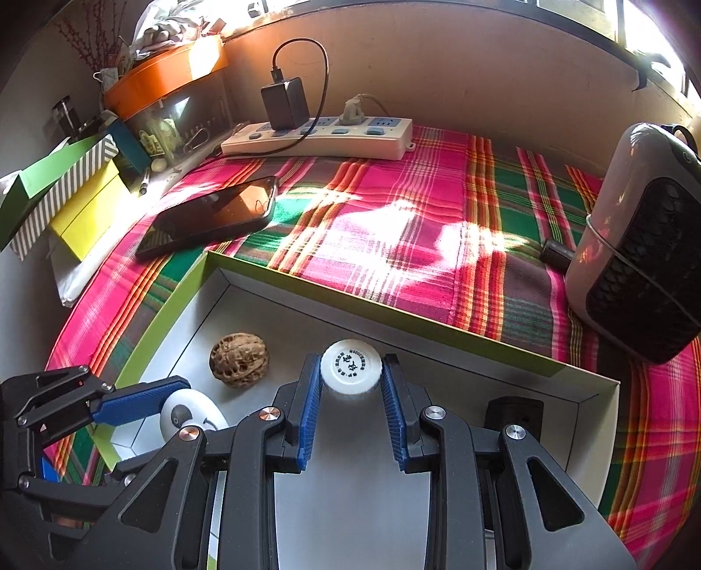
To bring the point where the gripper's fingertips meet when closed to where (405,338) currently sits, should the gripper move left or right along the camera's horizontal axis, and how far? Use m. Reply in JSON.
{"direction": "right", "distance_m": 0.026}

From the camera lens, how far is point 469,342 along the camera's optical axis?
104 mm

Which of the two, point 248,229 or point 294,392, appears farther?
point 248,229

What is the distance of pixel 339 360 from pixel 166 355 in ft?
0.372

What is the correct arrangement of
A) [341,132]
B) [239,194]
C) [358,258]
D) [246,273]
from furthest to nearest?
[341,132], [239,194], [358,258], [246,273]

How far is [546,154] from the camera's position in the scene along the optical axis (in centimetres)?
25.7

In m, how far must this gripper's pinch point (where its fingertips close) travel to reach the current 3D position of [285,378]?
0.036

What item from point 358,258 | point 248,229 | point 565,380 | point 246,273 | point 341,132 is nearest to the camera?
point 565,380

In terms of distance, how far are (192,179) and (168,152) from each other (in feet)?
0.457

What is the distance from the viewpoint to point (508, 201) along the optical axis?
7.95 inches

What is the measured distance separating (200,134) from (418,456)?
55.9 cm

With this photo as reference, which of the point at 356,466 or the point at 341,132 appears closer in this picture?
the point at 356,466

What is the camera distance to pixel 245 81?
1.217 ft

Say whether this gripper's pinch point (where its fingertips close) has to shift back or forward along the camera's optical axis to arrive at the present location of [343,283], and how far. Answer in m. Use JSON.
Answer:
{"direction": "forward", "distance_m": 0.038}

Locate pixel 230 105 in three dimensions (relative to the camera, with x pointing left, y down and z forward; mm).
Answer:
(237, -379, 407)

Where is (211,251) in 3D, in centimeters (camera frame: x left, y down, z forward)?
(8.5, -2.6, 15.0)

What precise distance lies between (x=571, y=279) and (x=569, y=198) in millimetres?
157

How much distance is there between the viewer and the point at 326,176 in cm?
24.9

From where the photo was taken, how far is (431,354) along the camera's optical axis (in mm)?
126

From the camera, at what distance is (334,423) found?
119 mm

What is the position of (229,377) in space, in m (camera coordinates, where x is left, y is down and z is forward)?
(0.058, 0.040, 0.118)

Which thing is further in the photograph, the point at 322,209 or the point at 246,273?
the point at 322,209

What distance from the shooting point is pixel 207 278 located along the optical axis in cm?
15.7

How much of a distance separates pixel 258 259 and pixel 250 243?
23mm

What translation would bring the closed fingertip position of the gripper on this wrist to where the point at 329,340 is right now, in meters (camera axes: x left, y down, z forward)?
(0.011, -0.011, 0.015)

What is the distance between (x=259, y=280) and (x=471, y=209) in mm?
172

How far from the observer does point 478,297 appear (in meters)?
0.150
